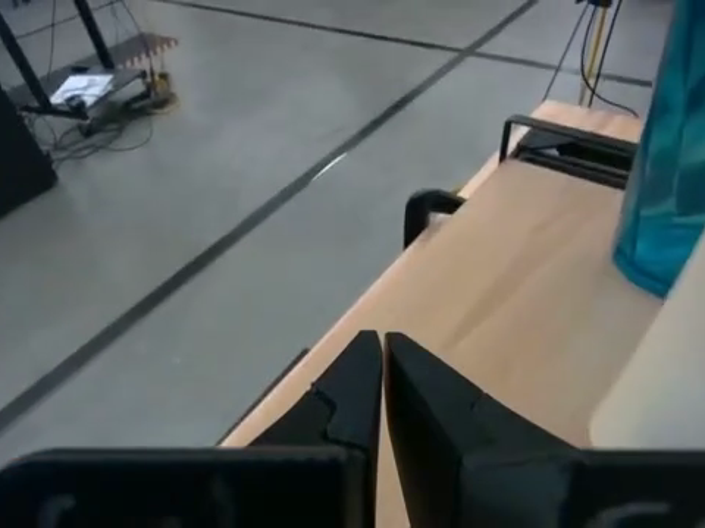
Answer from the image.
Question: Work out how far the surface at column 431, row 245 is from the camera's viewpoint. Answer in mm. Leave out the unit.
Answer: 301

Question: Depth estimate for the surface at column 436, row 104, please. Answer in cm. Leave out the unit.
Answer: 244.7

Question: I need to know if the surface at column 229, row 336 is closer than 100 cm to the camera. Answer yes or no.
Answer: No

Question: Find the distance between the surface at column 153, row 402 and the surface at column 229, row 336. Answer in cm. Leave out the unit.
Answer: 30.1

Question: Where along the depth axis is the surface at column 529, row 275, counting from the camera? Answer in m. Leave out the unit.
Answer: 0.273

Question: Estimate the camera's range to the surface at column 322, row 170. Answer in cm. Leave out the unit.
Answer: 214.1

